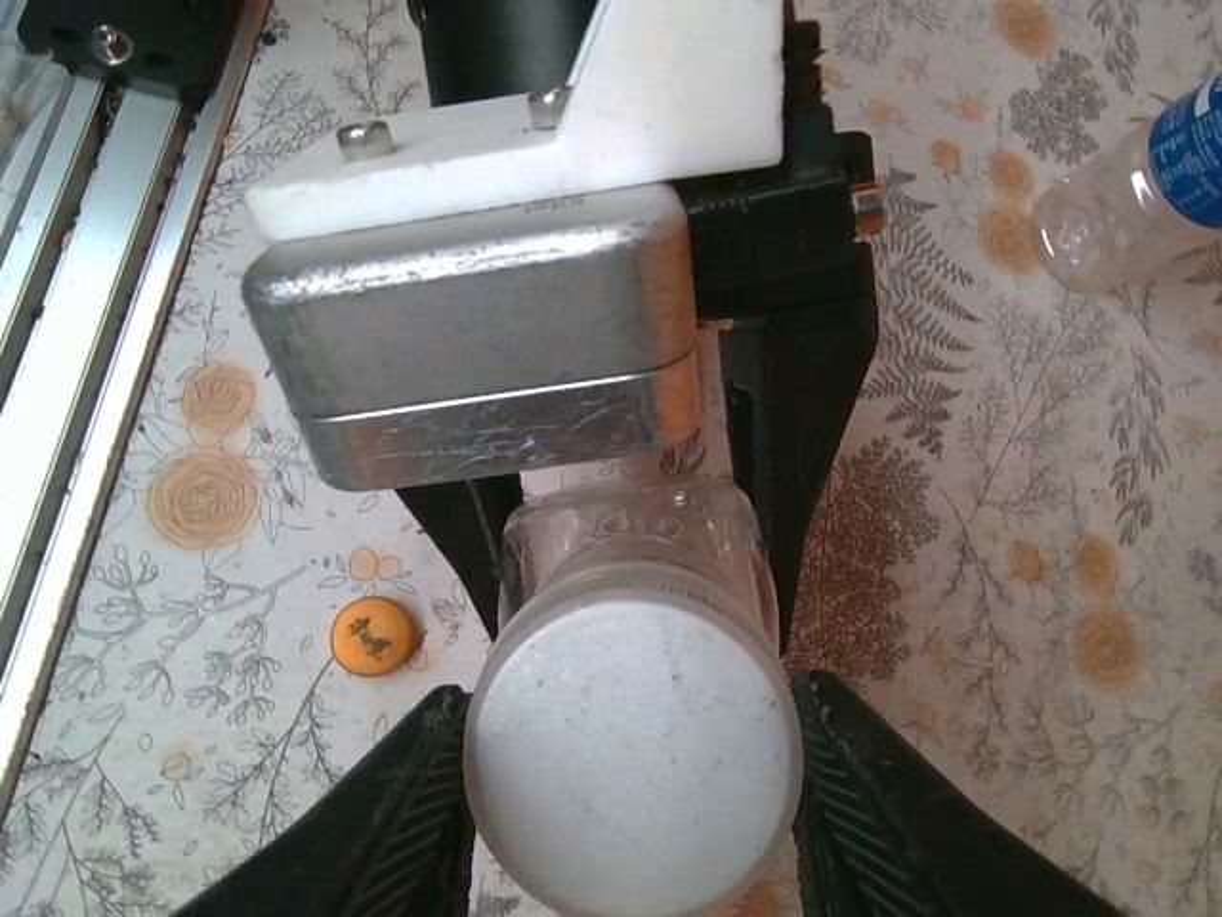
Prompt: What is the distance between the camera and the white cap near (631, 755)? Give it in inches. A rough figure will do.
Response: 3 inches

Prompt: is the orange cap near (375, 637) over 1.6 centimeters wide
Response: Yes

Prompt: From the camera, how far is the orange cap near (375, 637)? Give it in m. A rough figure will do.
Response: 0.27 meters

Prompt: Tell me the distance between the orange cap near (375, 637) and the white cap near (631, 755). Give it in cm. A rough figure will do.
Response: 22 centimeters

